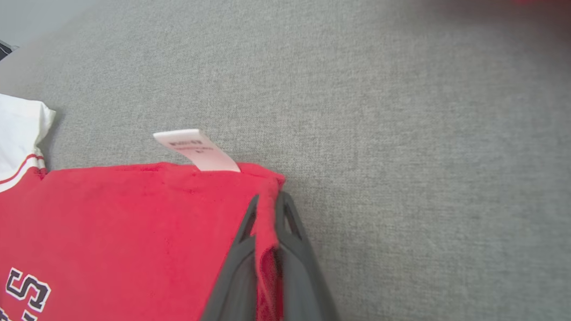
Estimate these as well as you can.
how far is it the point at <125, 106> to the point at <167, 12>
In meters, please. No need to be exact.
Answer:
0.10 m
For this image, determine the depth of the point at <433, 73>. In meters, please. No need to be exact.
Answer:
0.12 m
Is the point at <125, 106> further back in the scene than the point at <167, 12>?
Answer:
No
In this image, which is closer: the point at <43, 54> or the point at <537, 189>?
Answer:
The point at <537, 189>
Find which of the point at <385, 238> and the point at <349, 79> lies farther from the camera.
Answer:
The point at <349, 79>
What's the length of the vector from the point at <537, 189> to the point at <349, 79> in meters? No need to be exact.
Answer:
0.09 m
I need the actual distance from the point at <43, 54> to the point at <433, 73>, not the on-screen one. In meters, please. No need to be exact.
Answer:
0.45 m
